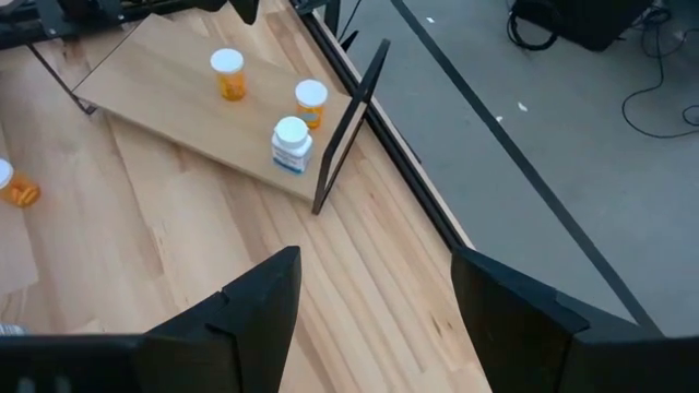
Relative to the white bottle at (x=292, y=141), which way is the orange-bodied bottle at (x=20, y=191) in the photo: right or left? Left
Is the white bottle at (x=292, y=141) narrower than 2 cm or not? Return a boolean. False
